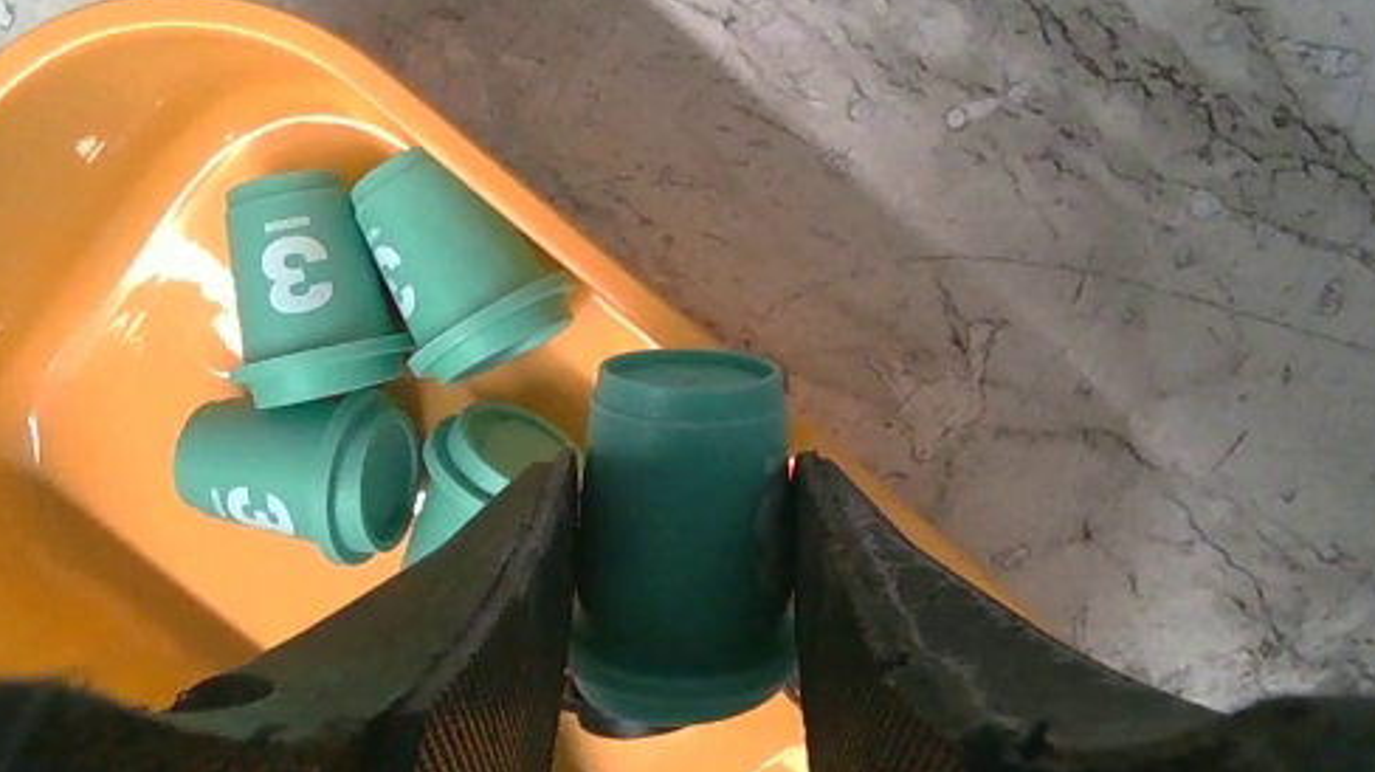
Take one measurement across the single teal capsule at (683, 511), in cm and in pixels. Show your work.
Actual size ≈ 4.8 cm
Endpoints: (683, 350), (683, 728)
Size in the image = 728 - 350 = 378 px
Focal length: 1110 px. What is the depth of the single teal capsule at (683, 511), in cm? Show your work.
Distance from the camera = focal length * actual size / size in the image = 1110 * 4.8 / 378 = 14.1 cm
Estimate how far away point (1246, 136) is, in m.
0.233
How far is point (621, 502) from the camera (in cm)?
13.9
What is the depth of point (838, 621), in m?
0.095
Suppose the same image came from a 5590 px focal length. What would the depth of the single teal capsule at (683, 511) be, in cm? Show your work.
Distance from the camera = focal length * actual size / size in the image = 5590 * 4.8 / 378 = 71.0 cm
